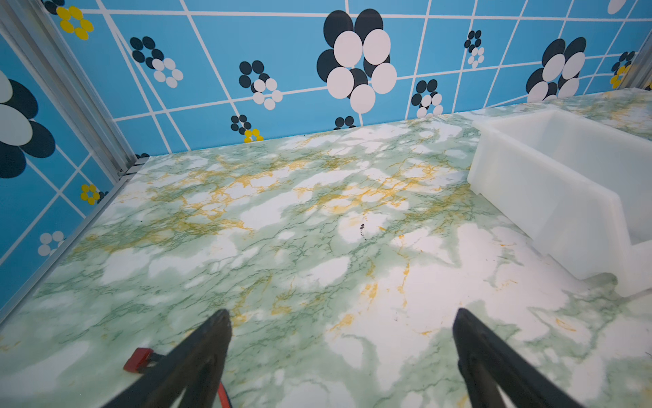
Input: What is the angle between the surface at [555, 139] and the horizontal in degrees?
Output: 87
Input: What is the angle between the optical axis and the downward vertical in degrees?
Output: 49
